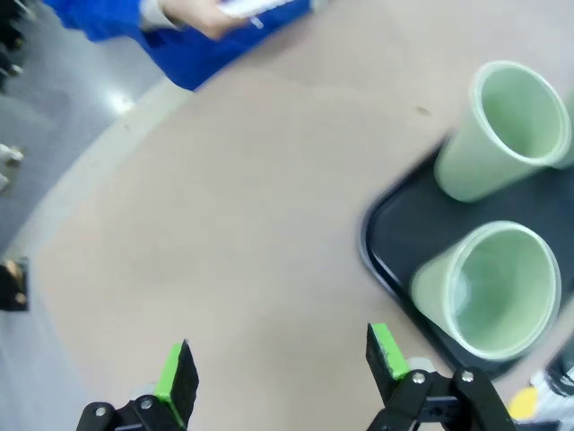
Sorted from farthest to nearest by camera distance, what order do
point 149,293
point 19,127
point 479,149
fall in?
point 19,127
point 149,293
point 479,149

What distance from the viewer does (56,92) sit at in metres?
1.747

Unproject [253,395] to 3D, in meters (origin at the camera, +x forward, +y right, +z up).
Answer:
(0.337, -0.037, -0.204)

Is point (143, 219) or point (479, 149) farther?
point (143, 219)

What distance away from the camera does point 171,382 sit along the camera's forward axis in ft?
0.321

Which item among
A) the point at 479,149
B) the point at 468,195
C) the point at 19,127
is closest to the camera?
the point at 479,149

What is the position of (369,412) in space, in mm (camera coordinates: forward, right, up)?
(311, 94, -217)

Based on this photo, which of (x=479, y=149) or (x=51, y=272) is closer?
(x=479, y=149)

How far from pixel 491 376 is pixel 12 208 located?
248.5 cm

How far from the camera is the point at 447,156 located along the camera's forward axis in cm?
29.7

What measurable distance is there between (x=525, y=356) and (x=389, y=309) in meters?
0.184

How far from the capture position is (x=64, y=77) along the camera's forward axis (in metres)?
1.763

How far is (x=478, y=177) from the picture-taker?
9.97 inches

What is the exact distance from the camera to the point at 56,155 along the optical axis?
161.9 centimetres

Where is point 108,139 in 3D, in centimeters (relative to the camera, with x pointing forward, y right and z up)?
(151.1, -93.4, 41.8)

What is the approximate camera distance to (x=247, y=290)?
360 millimetres

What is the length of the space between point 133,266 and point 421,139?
15.47 inches

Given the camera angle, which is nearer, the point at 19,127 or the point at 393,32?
the point at 393,32

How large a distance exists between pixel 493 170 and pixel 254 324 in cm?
28.8

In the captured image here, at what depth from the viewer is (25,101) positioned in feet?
5.899

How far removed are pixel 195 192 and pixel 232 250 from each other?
0.290 ft

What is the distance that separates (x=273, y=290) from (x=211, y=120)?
0.231 metres

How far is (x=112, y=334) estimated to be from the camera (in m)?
0.380
